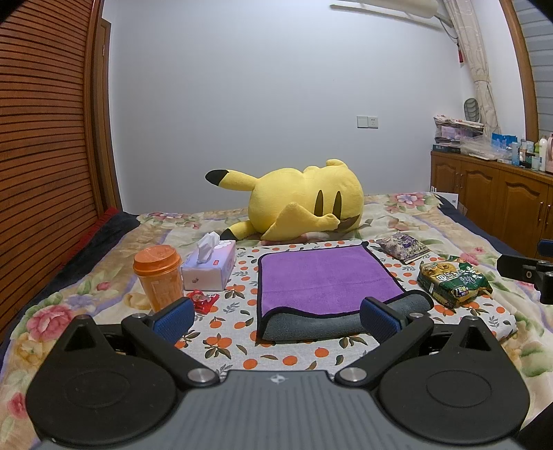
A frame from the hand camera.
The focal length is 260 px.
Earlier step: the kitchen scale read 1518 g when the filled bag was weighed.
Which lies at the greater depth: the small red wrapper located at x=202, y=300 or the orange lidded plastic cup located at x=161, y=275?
The small red wrapper
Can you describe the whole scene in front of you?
I see a room with a wide surface covered in floral fabric, with a purple cloth spread out in the middle and a big yellow plush lying behind it. A tissue box, an orange lidded container and some colourful packets sit around the cloth. A wooden cabinet with items on top stands on the right, against pale walls.
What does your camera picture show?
It shows my black gripper in front of a floral-covered surface holding a purple cloth, a yellow plush toy and a few household items.
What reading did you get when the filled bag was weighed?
The scale read 1518 g.
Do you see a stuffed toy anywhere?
Yes, a yellow one.
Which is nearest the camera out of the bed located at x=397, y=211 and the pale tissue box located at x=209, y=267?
The pale tissue box
